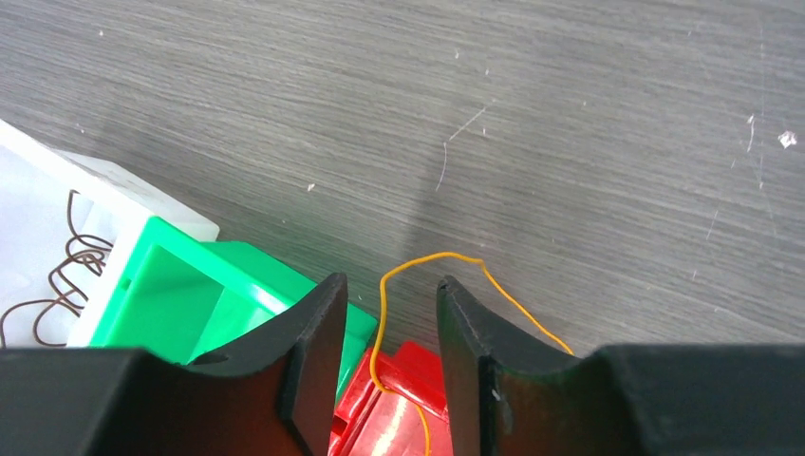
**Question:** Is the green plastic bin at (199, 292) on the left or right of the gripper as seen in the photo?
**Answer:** Left.

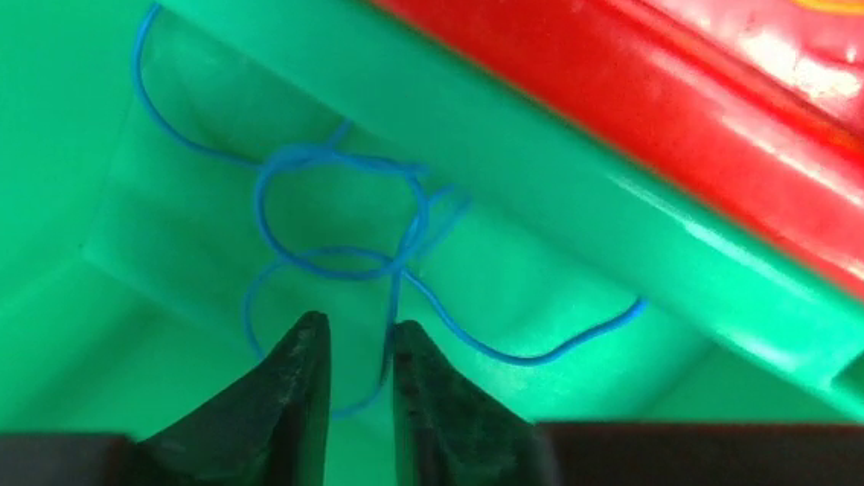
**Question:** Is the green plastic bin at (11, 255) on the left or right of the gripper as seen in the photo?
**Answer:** Left.

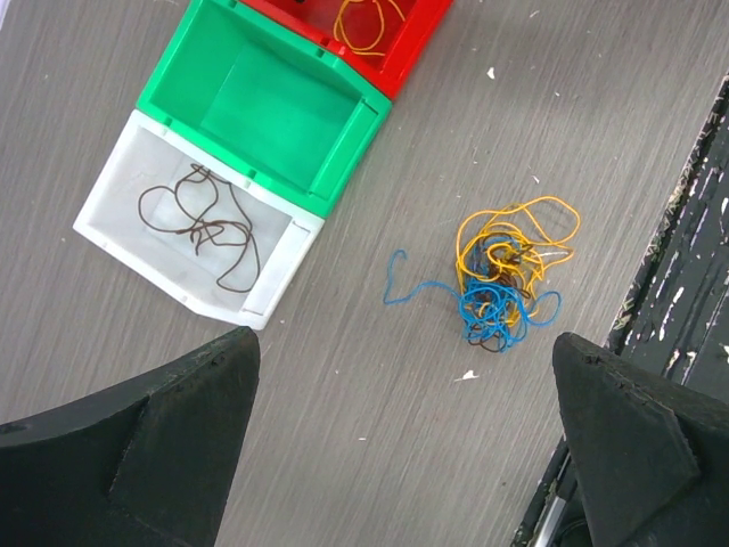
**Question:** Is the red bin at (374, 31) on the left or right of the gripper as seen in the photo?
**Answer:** Left.

